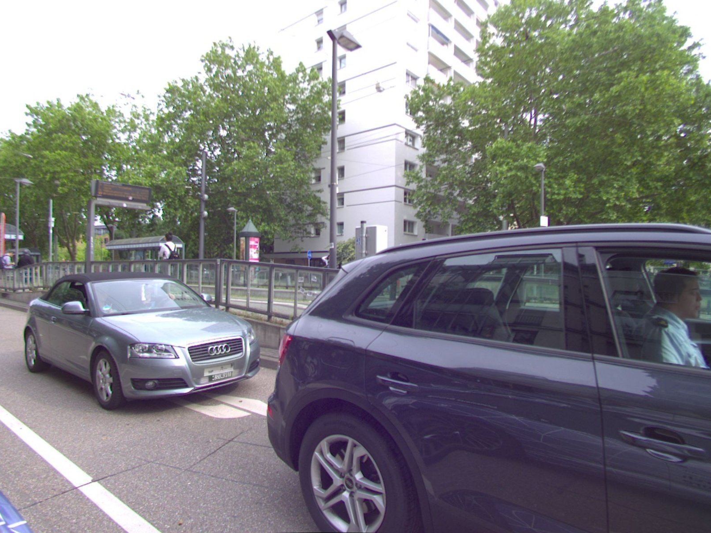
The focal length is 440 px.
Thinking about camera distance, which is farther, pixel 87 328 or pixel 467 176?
pixel 467 176

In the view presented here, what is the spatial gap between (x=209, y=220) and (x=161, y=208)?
627 centimetres

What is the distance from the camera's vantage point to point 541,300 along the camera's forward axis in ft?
6.44

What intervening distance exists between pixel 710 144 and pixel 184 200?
3893 centimetres

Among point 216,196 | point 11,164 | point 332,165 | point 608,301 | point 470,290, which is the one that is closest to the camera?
point 608,301

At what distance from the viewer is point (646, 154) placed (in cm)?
2771

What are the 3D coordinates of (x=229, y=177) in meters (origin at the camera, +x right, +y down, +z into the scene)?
(-10.68, -7.38, 37.12)

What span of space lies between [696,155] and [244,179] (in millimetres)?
31419

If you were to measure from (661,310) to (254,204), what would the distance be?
35.4 meters

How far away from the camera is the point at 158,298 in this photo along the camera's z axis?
623 cm

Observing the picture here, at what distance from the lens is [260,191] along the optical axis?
36.3 metres

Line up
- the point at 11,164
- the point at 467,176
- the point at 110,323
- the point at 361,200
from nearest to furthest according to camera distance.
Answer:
the point at 110,323 → the point at 467,176 → the point at 361,200 → the point at 11,164

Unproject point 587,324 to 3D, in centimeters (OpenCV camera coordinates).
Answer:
(156, 38, 307)

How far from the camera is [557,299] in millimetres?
2088

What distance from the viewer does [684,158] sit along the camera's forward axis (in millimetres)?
31286

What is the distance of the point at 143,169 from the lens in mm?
35480

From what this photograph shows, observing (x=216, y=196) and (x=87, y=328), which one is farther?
(x=216, y=196)

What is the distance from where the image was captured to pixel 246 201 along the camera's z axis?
35791mm

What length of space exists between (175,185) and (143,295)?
109ft

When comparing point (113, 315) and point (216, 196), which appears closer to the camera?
point (113, 315)

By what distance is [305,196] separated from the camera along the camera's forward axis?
43.3 metres

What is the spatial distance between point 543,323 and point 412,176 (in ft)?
109

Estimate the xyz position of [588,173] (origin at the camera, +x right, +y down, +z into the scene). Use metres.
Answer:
(14.60, -5.69, 28.68)
